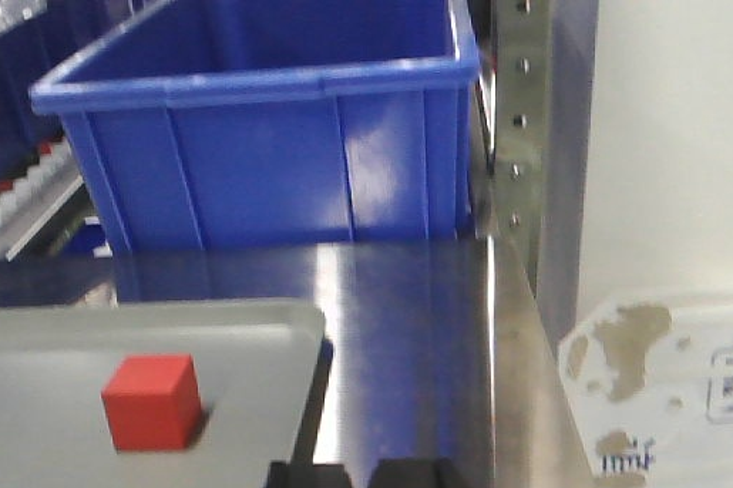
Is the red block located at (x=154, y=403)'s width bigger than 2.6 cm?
Yes.
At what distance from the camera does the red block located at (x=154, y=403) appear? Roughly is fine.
34 cm.
